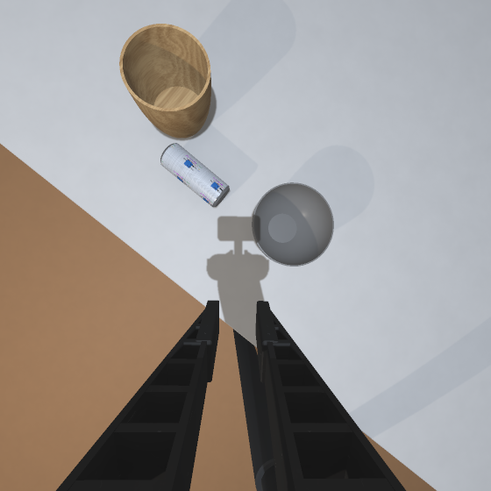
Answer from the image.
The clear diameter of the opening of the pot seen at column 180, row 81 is 13 cm.
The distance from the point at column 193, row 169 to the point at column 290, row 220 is 22 cm.
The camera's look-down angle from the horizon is 84 degrees.
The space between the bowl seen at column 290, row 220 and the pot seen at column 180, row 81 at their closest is 18 cm.
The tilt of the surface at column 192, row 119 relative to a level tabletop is 87 degrees.
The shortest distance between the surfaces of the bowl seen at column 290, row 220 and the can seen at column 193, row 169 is 7 cm.
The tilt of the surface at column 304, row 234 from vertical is 46 degrees.
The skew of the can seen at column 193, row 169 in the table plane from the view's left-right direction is 39 degrees.
